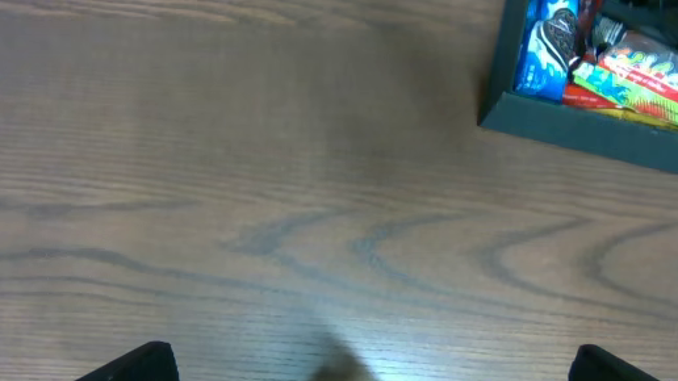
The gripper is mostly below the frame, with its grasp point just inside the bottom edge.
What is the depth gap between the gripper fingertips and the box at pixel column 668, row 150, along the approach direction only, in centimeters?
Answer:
27cm.
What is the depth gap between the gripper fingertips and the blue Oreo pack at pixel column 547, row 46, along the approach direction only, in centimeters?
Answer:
28cm.
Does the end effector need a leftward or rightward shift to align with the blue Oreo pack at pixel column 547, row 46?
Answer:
Right.
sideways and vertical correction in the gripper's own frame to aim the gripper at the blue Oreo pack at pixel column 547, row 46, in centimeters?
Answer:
14cm to the right, then 5cm up.
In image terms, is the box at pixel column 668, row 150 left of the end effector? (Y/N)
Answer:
N.
